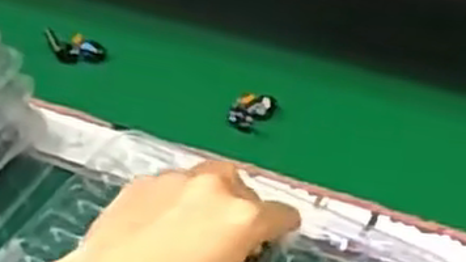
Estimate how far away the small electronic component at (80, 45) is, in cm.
69.9
